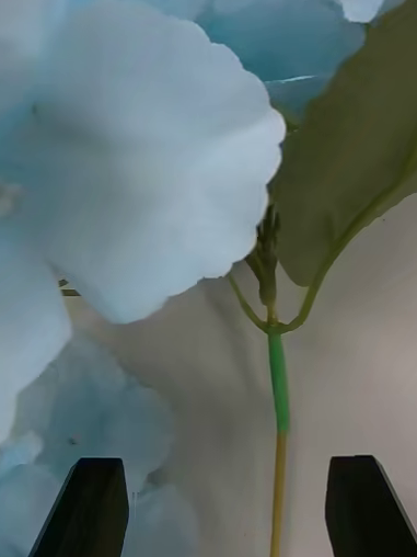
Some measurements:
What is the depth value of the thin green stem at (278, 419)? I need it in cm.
14.0 centimetres
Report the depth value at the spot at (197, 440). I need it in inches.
5.9 inches
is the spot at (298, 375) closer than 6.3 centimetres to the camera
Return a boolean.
false
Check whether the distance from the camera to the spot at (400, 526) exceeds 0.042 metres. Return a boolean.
true
